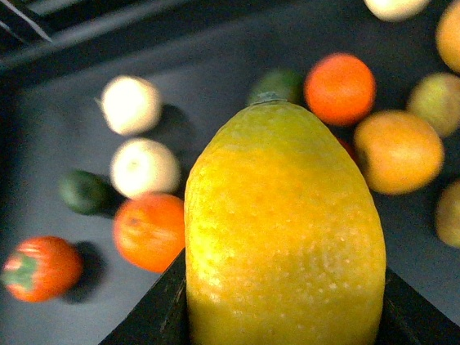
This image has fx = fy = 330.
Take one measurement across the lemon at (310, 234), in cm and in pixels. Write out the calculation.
True span ≈ 4.4 cm
Edges: (185, 234), (383, 234)
Span in the image = 383 - 185 = 198 px
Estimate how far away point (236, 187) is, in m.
0.07
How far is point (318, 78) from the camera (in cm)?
37.6
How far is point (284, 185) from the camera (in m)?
0.07
